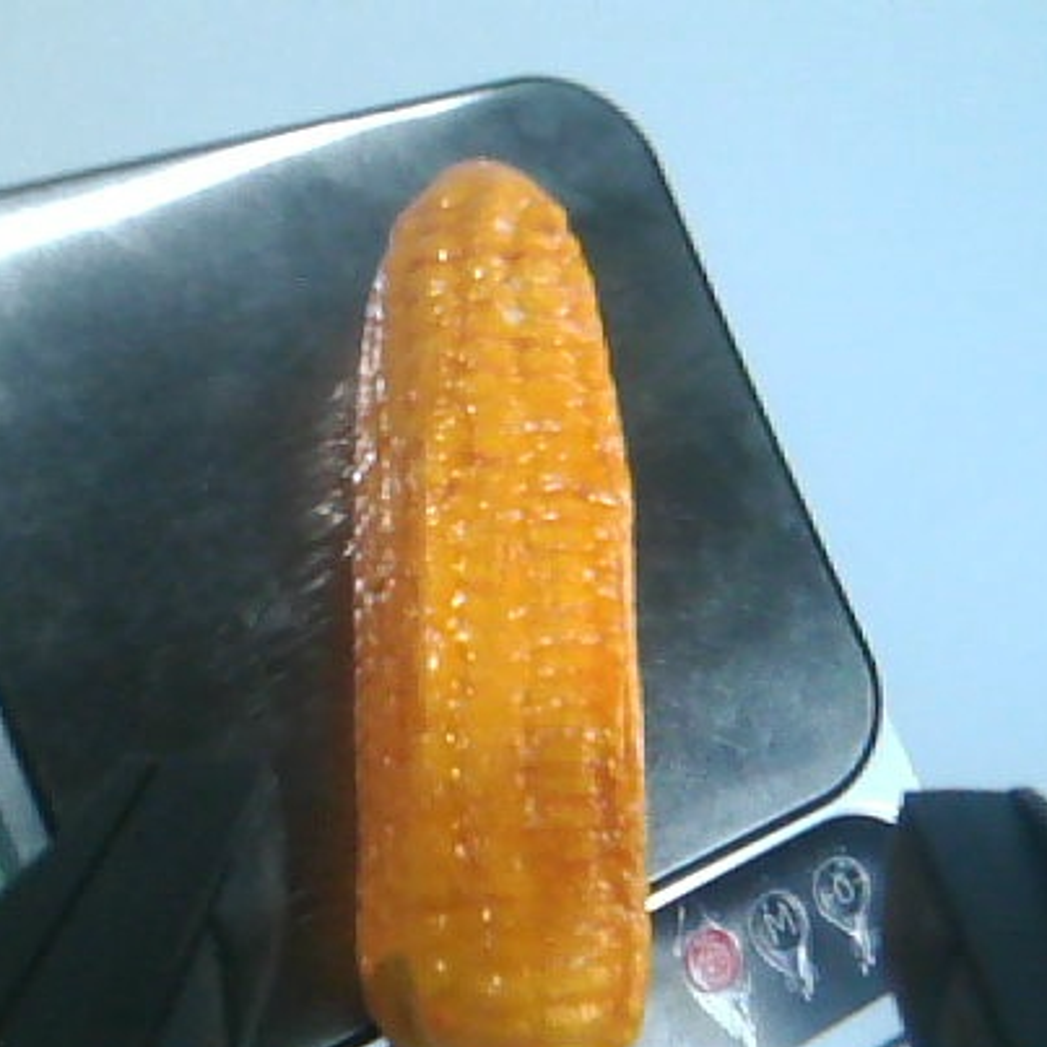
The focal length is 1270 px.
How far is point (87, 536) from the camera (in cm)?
19.1
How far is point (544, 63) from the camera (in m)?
0.28
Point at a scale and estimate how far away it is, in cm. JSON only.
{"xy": [110, 357], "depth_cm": 19.8}
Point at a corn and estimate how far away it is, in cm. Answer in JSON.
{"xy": [502, 923], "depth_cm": 16.1}
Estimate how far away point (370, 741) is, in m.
0.17
